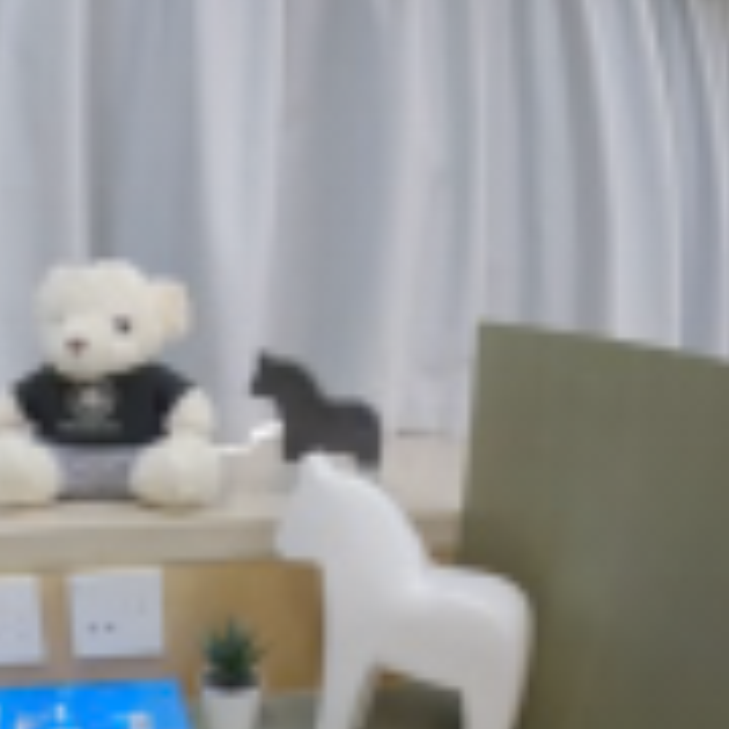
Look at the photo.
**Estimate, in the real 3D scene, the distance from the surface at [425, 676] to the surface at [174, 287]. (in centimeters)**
45.0 cm.

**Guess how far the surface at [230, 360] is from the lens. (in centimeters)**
97.8 cm.

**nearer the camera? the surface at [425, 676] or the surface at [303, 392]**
The surface at [425, 676].

